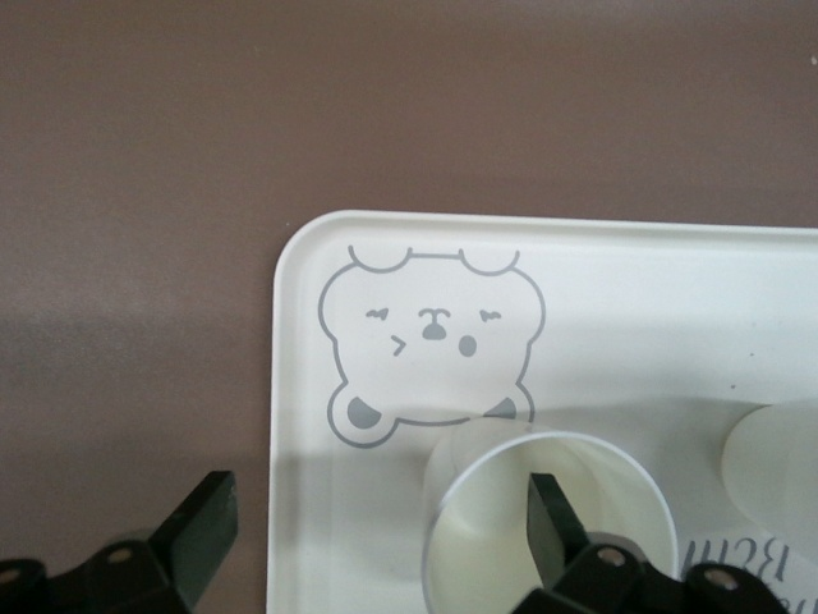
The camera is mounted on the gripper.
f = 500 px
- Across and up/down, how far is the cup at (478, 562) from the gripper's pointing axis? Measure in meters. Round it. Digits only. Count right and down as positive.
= (0.04, 0.05)
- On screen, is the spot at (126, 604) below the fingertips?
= yes
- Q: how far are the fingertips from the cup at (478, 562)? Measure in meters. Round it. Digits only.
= 0.07
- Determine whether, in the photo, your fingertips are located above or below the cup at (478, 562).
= above
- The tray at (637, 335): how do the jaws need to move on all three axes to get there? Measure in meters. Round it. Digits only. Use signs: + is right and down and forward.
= (0.12, -0.05, 0.07)
